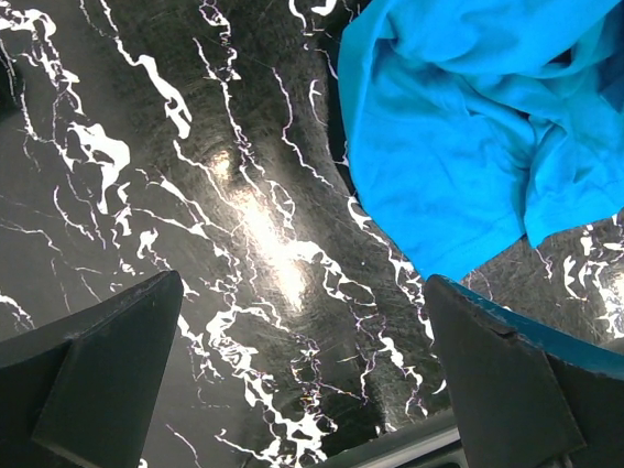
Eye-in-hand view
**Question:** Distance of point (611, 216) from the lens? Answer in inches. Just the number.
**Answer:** 11.7

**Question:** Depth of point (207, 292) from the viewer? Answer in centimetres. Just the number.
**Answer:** 30.0

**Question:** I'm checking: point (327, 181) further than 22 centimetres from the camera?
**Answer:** yep

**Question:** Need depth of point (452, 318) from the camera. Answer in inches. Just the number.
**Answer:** 4.9

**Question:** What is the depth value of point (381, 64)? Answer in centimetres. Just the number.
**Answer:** 24.8

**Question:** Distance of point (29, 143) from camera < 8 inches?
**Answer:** nope

